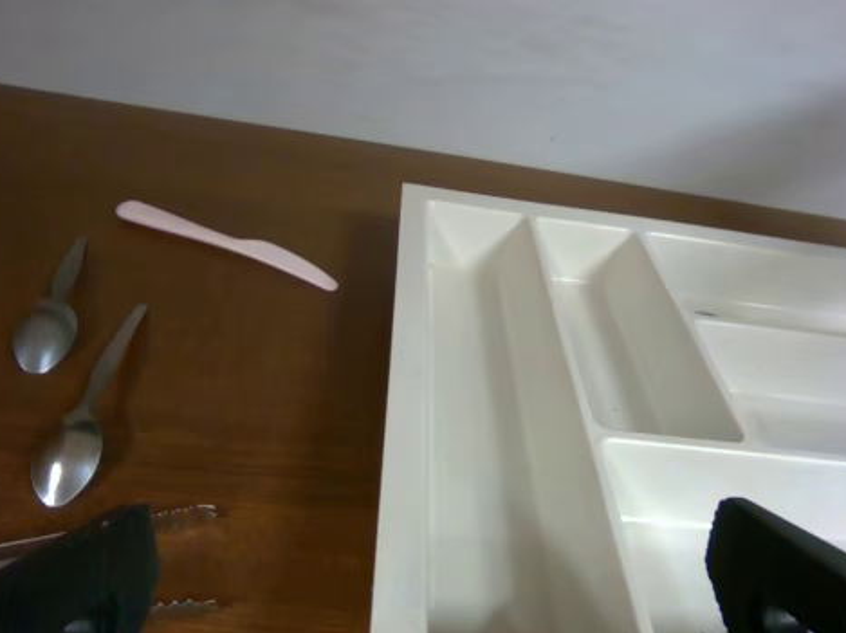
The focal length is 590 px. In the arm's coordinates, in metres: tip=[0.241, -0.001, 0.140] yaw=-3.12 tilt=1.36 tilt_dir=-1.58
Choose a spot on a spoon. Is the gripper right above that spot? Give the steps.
Spoon: at (64, 467)
Spot straight below the gripper: below the image
Gap right in the image: about -0.139 m
Gap up in the image: about 0.102 m
Image right, in the arm's axes = (cos(yaw), sin(yaw)) = (cos(-3.12), sin(-3.12)) = (-1.000, -0.022)
Image up, in the arm's axes = (-sin(yaw), cos(yaw)) = (0.022, -1.000)
Move = gap right * image right + gap up * image up = -0.139 * (-1.000, -0.022) + 0.102 * (0.022, -1.000) = (0.141, -0.099) m
Goal = tip + move = (0.241, -0.001) + (0.141, -0.099) = (0.382, -0.100) m
Length of the move = sqrt(0.141^2 + (-0.099)^2) = 0.172 m
Lined up (within 0.02 m)? 0.172 >= 0.02, so no
